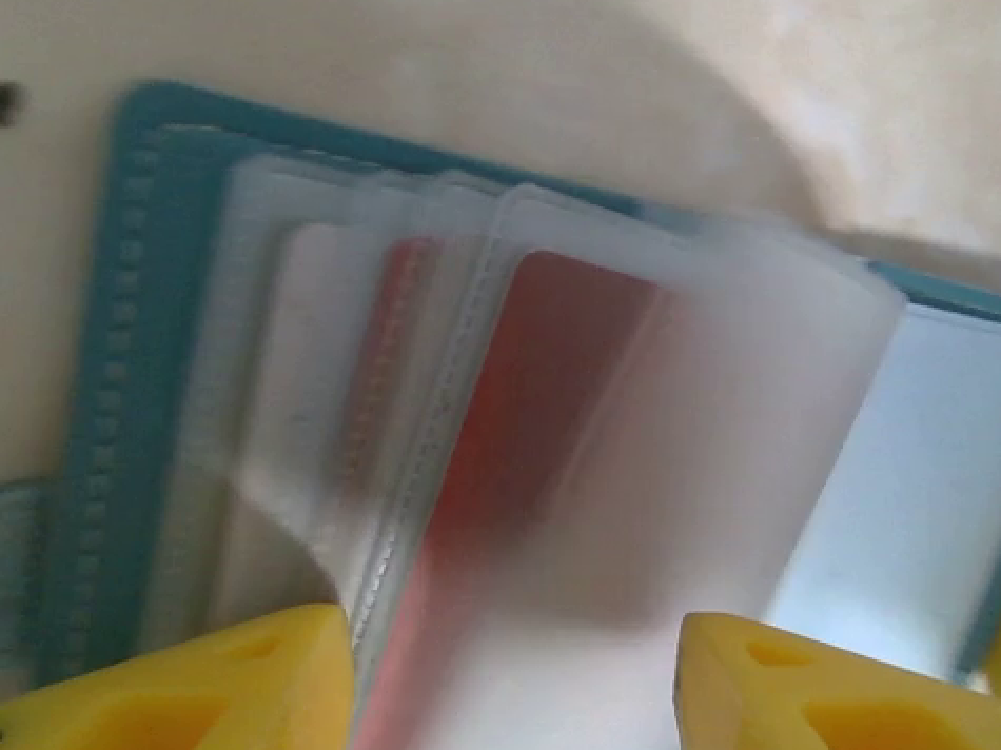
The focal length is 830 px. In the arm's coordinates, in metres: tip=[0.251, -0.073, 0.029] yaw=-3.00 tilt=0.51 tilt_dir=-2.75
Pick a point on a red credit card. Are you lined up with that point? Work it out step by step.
Red credit card: pixel (555, 363)
Going straight down, the gripper lands at: (475, 598)
Error right in the image: about 0.011 m
Error up in the image: about 0.029 m
Image right, in the arm's axes = (cos(yaw), sin(yaw)) = (cos(-3.00), sin(-3.00)) = (-0.990, -0.141)
Image up, in the arm's axes = (-sin(yaw), cos(yaw)) = (0.141, -0.990)
Move = error right * image right + error up * image up = 0.011 * (-0.990, -0.141) + 0.029 * (0.141, -0.990) = (-0.007, -0.030) m
Target = tip + move = (0.251, -0.073) + (-0.007, -0.030) = (0.244, -0.103) m
Length of the move = sqrt((-0.007)^2 + (-0.030)^2) = 0.031 m
Lined up (within 0.02 m)? 0.031 >= 0.02, so no
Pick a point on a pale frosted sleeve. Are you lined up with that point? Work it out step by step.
Pale frosted sleeve: pixel (734, 426)
Going straight down, the gripper lands at: (475, 598)
Error right in the image: about 0.037 m
Error up in the image: about 0.017 m
Image right, in the arm's axes = (cos(yaw), sin(yaw)) = (cos(-3.00), sin(-3.00)) = (-0.990, -0.141)
Image up, in the arm's axes = (-sin(yaw), cos(yaw)) = (0.141, -0.990)
Move = error right * image right + error up * image up = 0.037 * (-0.990, -0.141) + 0.017 * (0.141, -0.990) = (-0.034, -0.022) m
Target = tip + move = (0.251, -0.073) + (-0.034, -0.022) = (0.217, -0.095) m
Length of the move = sqrt((-0.034)^2 + (-0.022)^2) = 0.040 m
Lined up (within 0.02 m)? 0.040 >= 0.02, so no
